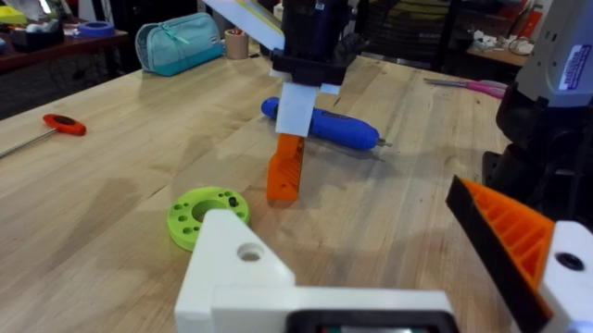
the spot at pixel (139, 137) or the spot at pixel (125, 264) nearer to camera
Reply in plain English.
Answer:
I'd say the spot at pixel (125, 264).
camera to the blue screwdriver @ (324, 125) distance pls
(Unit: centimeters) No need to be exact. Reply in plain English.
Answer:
Depth: 51 centimetres.
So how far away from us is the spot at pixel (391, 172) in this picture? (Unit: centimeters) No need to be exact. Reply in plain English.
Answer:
Close to 50 centimetres.
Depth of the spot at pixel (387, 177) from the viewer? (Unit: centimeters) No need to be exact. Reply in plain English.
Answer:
It's about 49 centimetres away.
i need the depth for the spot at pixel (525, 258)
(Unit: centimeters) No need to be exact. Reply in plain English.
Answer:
The depth is 11 centimetres.
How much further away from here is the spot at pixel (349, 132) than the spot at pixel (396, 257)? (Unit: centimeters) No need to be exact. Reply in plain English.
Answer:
It's 14 centimetres deeper.
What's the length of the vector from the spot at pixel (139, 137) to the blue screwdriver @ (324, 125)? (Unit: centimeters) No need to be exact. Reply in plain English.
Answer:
Roughly 28 centimetres in a straight line.
